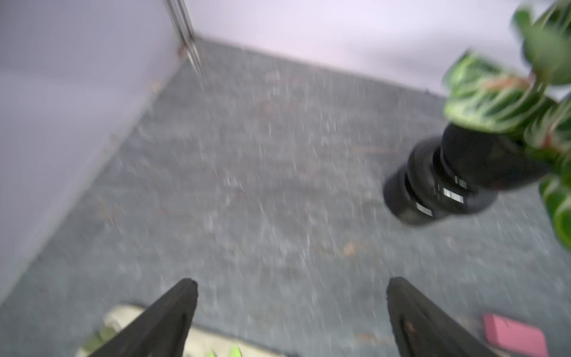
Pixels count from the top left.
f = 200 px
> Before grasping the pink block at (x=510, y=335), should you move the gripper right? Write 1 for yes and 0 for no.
1
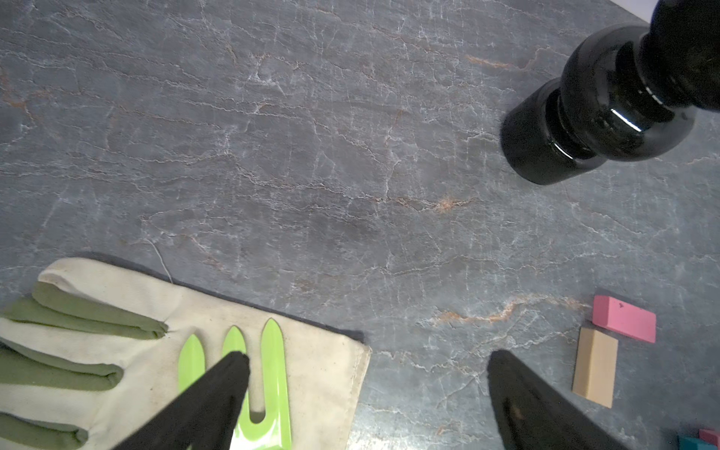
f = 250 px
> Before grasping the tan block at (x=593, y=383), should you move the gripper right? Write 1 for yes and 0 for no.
1
